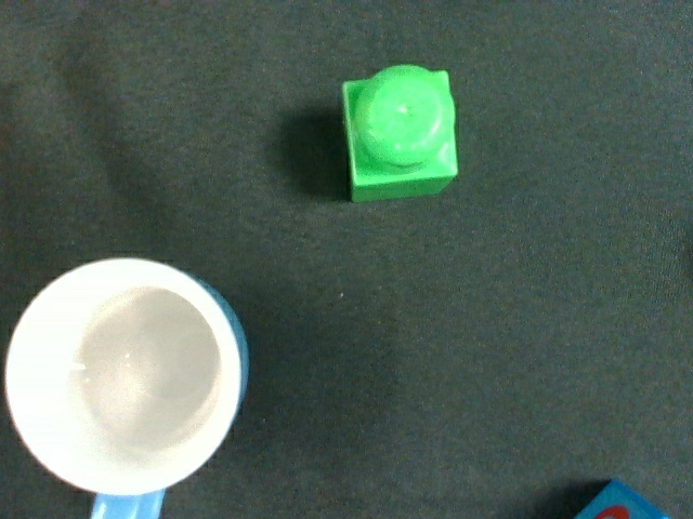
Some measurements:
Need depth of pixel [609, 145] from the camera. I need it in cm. Maybe 22.8 cm.
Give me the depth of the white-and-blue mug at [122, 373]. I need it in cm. 21.3 cm, roughly.
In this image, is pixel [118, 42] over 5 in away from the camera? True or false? True.
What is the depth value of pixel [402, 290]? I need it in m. 0.229 m, roughly.
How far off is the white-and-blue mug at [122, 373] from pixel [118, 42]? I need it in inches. Somewhere around 4.5 in.
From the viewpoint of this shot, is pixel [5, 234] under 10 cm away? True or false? False.
